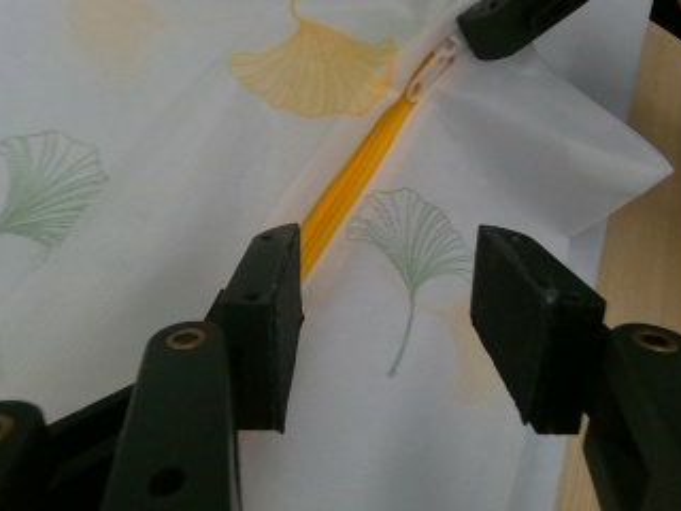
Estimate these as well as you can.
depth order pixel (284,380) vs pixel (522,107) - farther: Pixel (522,107).
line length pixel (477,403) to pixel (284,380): 9.6 cm.
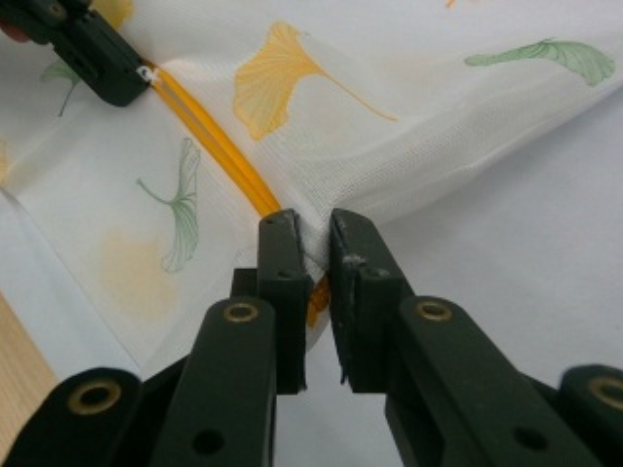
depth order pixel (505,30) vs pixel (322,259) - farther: Pixel (505,30).
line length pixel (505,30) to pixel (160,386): 22.8 cm.
